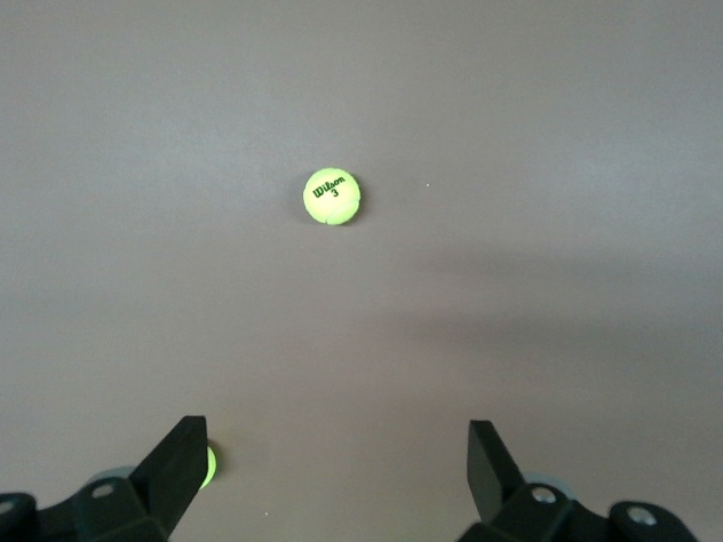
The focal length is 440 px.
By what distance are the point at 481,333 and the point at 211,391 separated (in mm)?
386

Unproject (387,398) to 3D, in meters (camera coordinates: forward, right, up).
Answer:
(0.619, 0.036, -0.179)

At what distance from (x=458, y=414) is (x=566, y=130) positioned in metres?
0.405

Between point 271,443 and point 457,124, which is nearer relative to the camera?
point 457,124

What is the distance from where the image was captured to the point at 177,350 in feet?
2.029

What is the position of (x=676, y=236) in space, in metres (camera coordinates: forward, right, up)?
(0.574, 0.414, 0.046)

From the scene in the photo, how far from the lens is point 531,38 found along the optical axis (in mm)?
543

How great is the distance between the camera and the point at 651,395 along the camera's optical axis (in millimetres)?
607

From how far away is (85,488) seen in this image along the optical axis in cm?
11.6

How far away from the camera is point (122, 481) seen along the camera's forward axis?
0.119 metres

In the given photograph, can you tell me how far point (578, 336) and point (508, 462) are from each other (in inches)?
21.41

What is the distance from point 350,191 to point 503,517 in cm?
45.3

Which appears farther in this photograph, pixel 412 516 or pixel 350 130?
pixel 412 516

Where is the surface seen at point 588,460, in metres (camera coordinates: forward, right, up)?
(0.624, 0.326, -0.272)

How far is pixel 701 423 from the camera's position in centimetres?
61.1

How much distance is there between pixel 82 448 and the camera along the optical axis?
646mm

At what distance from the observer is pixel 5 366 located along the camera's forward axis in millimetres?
630

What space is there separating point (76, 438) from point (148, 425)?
111 mm

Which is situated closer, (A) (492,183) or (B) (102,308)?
(A) (492,183)

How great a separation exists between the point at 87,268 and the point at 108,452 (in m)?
0.273

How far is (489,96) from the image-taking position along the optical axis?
0.555 metres
